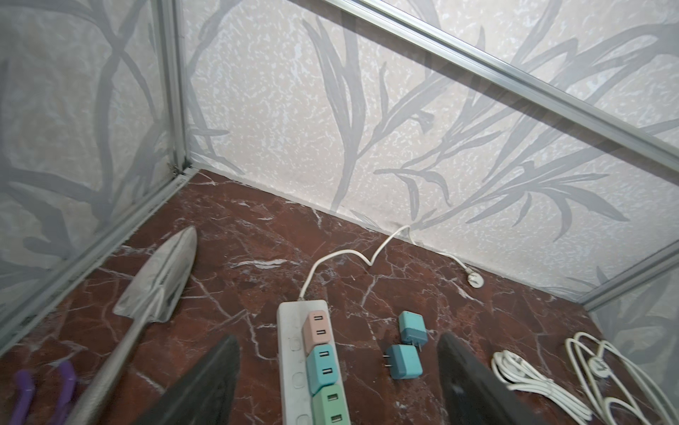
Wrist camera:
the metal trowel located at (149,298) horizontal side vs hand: left
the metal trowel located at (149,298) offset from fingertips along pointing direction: 7.1 in
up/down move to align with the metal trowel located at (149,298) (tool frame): 6.3 in down
